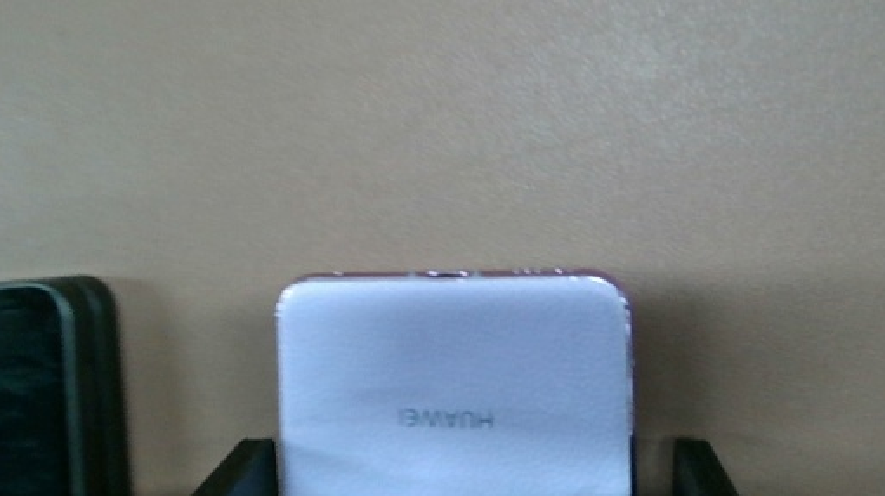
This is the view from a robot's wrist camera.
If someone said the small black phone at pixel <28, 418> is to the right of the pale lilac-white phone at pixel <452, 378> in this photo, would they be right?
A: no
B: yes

A

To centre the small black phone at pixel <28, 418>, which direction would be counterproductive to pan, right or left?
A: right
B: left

A

